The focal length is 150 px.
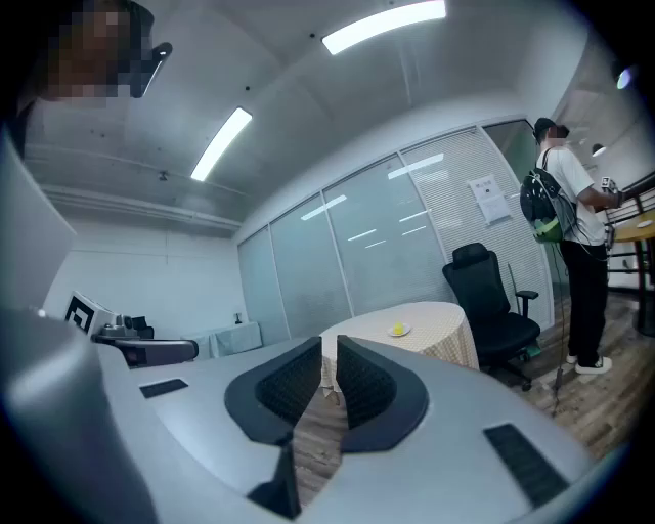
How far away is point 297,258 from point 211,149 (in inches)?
70.11

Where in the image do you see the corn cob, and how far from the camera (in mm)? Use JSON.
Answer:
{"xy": [396, 329], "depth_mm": 730}

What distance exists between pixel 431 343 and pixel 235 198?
13.119 ft

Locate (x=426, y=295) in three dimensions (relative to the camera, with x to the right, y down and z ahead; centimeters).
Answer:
(95.5, 33.3, 135.5)

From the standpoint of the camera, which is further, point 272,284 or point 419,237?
point 272,284

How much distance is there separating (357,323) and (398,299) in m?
0.591

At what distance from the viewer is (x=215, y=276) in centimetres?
256.3

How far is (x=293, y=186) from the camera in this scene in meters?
2.260

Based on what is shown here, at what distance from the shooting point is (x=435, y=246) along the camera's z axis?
1.328 m

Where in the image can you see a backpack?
[565,227]

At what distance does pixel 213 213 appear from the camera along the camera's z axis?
2678mm

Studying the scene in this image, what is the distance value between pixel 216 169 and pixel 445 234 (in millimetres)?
3542

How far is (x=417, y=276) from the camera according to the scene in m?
1.409

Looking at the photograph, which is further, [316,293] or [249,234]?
[249,234]

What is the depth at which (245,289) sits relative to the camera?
2.820 meters

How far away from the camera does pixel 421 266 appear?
4.567 feet

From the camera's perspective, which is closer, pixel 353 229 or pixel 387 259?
pixel 387 259

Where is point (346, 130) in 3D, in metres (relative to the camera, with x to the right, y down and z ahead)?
(0.252, -1.875, 1.820)

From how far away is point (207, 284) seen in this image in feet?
7.903
